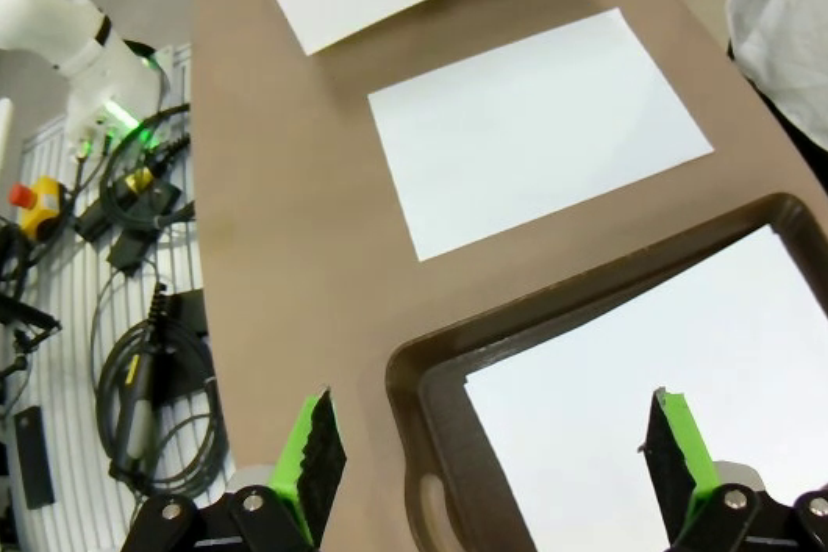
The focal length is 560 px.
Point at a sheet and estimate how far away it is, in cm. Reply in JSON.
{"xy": [499, 139], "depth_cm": 54.3}
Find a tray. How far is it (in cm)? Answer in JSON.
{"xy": [447, 449], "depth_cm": 42.0}
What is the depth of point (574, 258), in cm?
48.2
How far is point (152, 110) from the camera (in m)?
0.813
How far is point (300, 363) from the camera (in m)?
0.472
